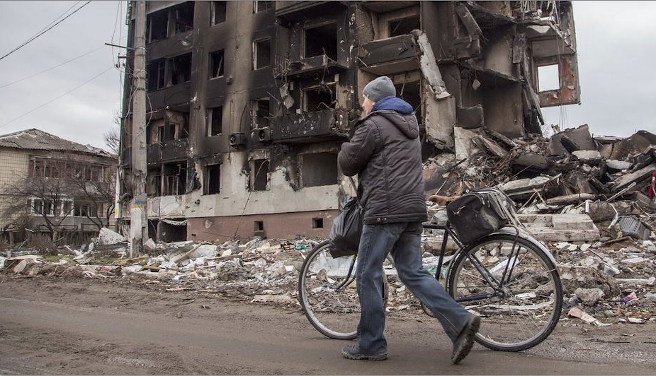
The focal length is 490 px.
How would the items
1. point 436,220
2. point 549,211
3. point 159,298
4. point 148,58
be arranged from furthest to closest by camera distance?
point 148,58, point 549,211, point 159,298, point 436,220

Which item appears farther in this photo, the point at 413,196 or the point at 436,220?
the point at 436,220

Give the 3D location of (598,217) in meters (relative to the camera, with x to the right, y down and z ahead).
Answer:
(7.19, 0.79, 13.05)

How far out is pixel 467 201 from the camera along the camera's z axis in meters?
3.50

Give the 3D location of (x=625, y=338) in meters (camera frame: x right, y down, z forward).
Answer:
(2.40, 1.22, 3.97)

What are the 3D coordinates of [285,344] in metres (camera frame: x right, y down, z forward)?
(-0.34, 1.26, 3.94)

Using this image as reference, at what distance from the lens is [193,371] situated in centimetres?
324

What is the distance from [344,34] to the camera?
77.2ft

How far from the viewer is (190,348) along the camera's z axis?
3838mm

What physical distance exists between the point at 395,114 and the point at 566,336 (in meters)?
2.36

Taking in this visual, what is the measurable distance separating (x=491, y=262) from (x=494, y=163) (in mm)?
16470

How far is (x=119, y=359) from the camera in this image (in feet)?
11.6

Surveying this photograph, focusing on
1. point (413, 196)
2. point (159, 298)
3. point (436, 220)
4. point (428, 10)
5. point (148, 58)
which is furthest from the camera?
point (148, 58)

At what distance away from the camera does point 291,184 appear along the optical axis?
24531 millimetres

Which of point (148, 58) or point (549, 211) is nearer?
point (549, 211)

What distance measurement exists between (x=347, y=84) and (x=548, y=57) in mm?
12226

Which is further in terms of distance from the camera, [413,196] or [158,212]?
[158,212]

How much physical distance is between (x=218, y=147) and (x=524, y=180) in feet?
57.3

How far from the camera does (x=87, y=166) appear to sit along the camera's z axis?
41.0 m

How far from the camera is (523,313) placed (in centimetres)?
355

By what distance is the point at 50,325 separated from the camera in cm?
489

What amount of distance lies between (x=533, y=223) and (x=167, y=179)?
2411cm

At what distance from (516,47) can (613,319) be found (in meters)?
20.6
